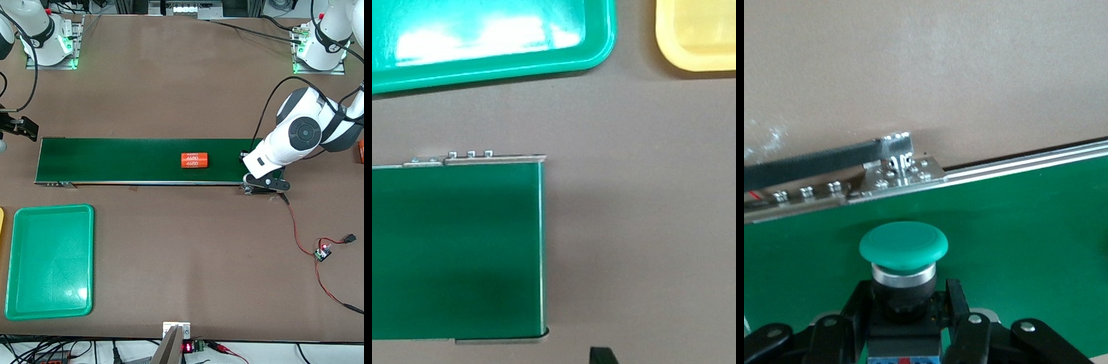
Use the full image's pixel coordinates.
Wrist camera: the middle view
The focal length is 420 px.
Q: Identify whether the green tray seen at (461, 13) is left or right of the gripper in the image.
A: left
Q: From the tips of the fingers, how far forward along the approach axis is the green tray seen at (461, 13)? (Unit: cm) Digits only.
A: 23.7
